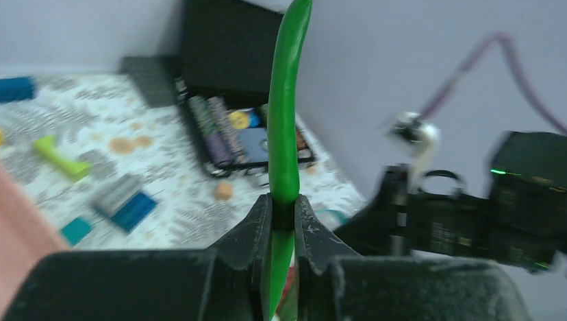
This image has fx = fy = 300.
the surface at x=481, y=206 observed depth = 10 inches
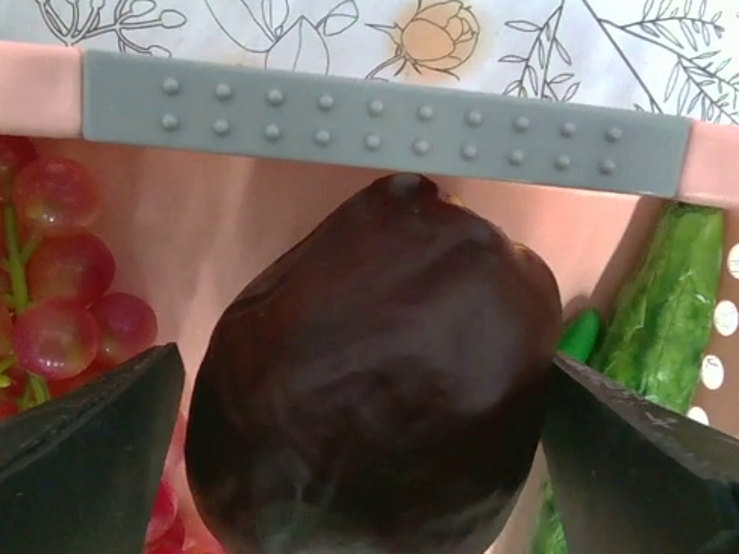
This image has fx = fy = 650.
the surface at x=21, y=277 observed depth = 6 inches
